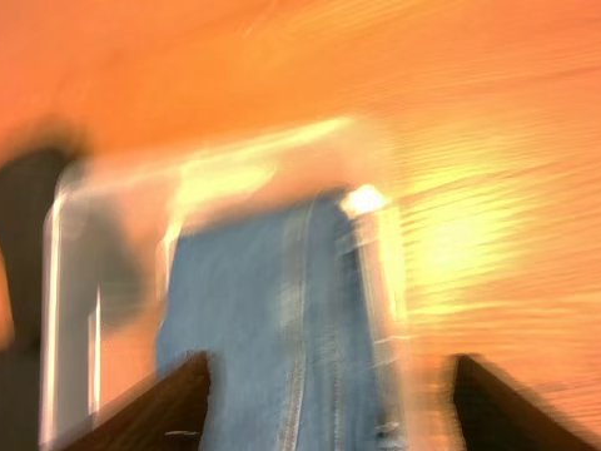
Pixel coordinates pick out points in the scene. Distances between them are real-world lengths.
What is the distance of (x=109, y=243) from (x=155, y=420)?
1.211 feet

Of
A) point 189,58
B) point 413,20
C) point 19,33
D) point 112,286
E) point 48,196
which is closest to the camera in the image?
point 112,286

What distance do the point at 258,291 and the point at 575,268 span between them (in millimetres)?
286

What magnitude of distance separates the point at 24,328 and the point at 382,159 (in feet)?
1.381

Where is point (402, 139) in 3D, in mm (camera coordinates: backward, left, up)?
(-419, -107, 90)

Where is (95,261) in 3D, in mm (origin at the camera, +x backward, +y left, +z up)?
(-389, 188, -33)

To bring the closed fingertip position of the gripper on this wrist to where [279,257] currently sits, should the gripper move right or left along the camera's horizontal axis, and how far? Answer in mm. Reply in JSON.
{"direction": "left", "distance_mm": 25}

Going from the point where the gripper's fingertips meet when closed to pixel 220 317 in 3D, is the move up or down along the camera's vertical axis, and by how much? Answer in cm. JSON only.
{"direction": "down", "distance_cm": 5.0}

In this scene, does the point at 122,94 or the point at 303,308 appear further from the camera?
the point at 122,94

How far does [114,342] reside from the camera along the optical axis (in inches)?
15.56

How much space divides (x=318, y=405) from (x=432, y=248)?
178 millimetres

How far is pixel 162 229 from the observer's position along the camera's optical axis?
426 mm

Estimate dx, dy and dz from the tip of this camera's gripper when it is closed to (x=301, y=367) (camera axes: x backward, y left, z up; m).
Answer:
(-0.253, 0.006, -0.087)

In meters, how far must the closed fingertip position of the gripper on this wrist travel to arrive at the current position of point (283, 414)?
0.279

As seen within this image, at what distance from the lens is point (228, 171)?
34.1cm

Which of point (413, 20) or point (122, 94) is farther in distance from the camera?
point (122, 94)

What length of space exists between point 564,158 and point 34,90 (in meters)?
0.690

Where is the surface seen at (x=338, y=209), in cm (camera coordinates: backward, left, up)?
(-36.7, -3.5, 1.4)

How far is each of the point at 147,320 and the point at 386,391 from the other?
253mm

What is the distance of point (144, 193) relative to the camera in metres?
0.363

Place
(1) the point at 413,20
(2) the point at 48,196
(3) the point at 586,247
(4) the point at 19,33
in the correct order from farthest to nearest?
(4) the point at 19,33
(2) the point at 48,196
(1) the point at 413,20
(3) the point at 586,247

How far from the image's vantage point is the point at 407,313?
38.5 cm

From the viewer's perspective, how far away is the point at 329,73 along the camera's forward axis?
1.512 feet

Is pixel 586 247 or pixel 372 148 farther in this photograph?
pixel 372 148

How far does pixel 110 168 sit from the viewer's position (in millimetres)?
537

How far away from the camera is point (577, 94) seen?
1.215ft

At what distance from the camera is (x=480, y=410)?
7.3 cm
